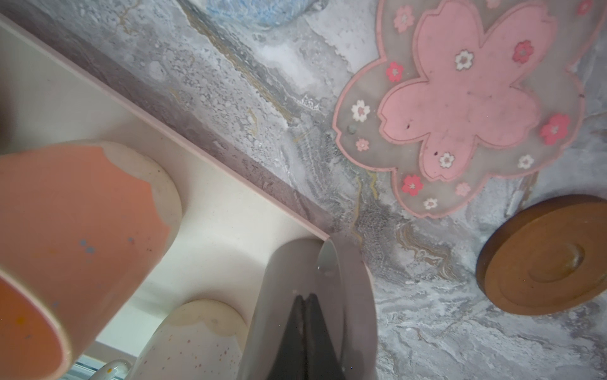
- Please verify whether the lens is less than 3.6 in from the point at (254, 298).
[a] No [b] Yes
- [a] No
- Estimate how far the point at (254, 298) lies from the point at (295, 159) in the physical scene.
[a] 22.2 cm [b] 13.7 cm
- [b] 13.7 cm
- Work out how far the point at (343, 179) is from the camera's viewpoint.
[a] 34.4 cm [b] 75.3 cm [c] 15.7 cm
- [c] 15.7 cm
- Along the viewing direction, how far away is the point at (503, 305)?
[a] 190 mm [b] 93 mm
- [a] 190 mm
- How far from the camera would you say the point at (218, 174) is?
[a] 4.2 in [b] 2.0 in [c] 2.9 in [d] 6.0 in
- [d] 6.0 in
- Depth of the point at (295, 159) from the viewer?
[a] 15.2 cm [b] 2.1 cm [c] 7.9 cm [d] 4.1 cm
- [a] 15.2 cm
